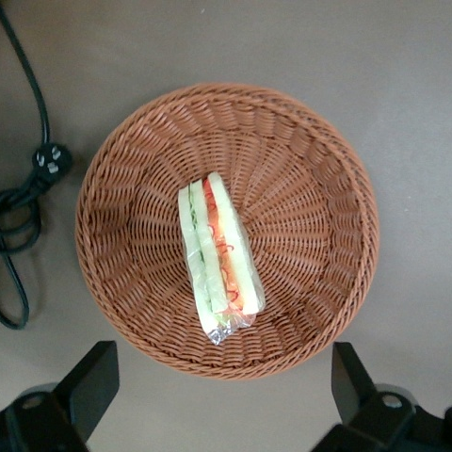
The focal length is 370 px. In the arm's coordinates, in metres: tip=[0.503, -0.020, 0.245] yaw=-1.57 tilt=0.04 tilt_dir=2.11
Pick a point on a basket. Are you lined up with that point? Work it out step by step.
Basket: at (297, 181)
Going straight down, the gripper lands at: (245, 260)
Error right in the image ~ 0.050 m
Error up in the image ~ 0.062 m
Image right, in the arm's axes = (cos(yaw), sin(yaw)) = (cos(-1.57), sin(-1.57)) = (0.001, -1.000)
Image up, in the arm's axes = (-sin(yaw), cos(yaw)) = (1.000, 0.001)
Move = error right * image right + error up * image up = 0.050 * (0.001, -1.000) + 0.062 * (1.000, 0.001) = (0.062, -0.050) m
Target = tip + move = (0.503, -0.020) + (0.062, -0.050) = (0.565, -0.070) m
Length of the move = sqrt(0.062**2 + (-0.050)**2) = 0.080 m
Lined up (within 0.02 m)? 0.080 >= 0.02, so no
